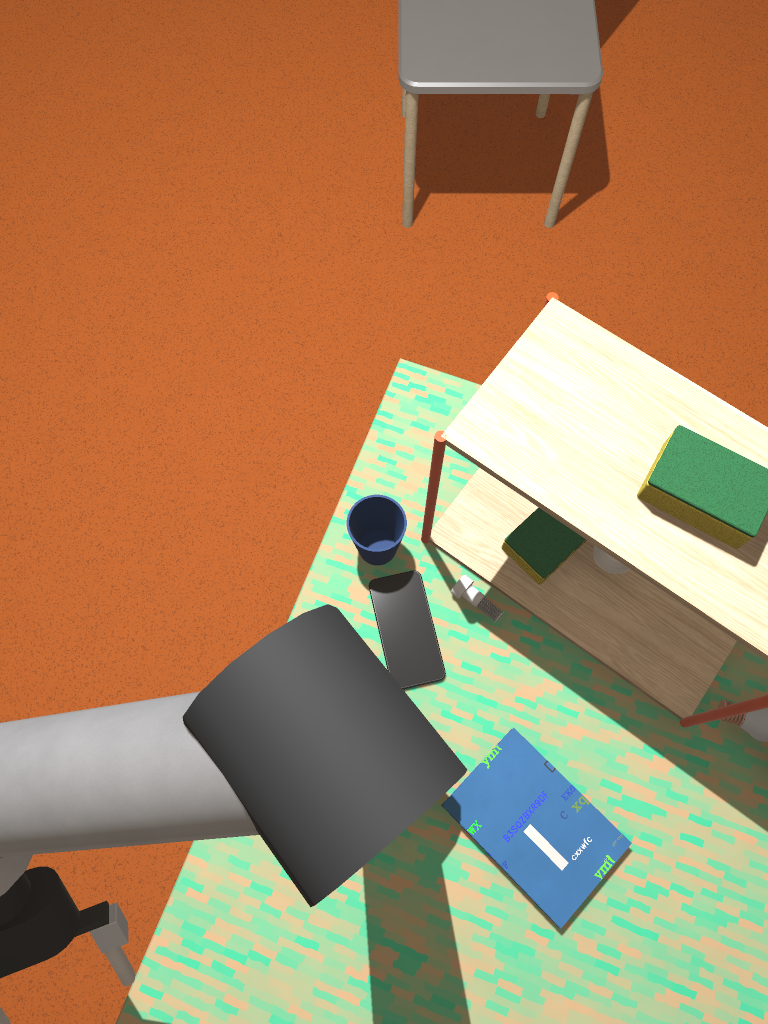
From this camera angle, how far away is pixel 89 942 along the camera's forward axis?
1.558m

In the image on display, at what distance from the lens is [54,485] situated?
1885 millimetres

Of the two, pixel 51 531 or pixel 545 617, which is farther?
pixel 51 531

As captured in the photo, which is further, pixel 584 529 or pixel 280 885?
pixel 280 885

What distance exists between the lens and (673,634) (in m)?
1.026

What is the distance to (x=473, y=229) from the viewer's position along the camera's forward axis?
2.131 meters

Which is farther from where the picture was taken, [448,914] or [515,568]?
[515,568]

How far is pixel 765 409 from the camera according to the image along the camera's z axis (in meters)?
1.947

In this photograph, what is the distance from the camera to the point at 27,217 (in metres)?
2.149

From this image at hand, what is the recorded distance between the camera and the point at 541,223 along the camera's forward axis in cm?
213.7

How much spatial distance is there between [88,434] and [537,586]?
51.30 inches

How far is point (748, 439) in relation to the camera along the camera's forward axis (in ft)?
2.538

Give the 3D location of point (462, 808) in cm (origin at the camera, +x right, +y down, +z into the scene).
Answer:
(9.3, 35.3, 94.9)

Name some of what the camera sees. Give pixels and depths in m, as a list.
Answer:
- bulb [750, 721]: 0.966 m
- cup [376, 528]: 1.080 m

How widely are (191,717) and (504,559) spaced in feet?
2.298

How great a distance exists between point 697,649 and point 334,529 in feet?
1.631

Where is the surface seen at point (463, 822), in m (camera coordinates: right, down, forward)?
(0.094, 0.367, 0.943)

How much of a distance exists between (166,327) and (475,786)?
4.902 ft
